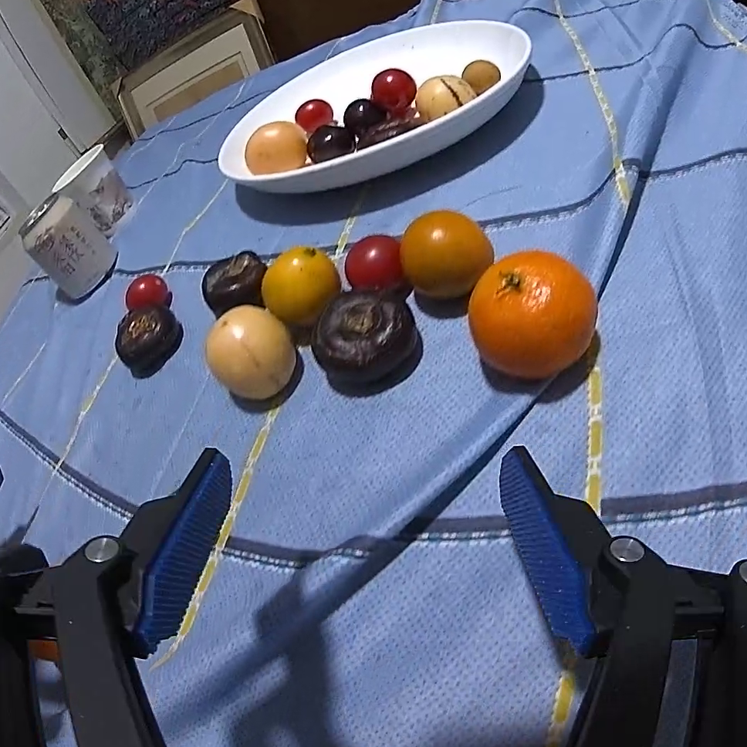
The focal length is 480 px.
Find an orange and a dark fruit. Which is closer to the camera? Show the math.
Orange: at (533, 306), depth: about 14.1 cm
Dark fruit: at (366, 334), depth: about 18.4 cm
Compare the depths: 14.1 < 18.4
Answer: orange
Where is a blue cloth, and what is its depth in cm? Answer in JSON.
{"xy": [735, 303], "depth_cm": 14.0}
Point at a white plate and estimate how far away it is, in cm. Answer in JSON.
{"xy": [439, 49], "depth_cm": 37.7}
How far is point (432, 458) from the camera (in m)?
0.161
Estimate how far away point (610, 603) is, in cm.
6.3
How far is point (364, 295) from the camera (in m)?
0.197
